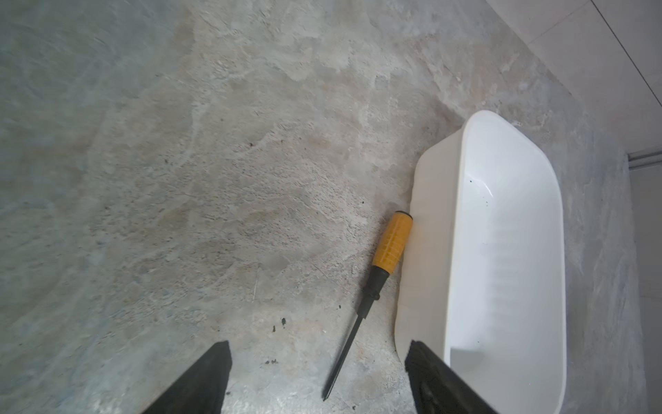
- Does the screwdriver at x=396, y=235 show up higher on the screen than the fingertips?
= yes
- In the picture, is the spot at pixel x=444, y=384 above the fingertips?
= no
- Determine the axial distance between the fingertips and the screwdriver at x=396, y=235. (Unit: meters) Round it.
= 0.12
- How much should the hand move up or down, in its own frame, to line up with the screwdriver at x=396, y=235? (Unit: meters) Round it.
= 0.02 down
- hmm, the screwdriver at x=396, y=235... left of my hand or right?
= right
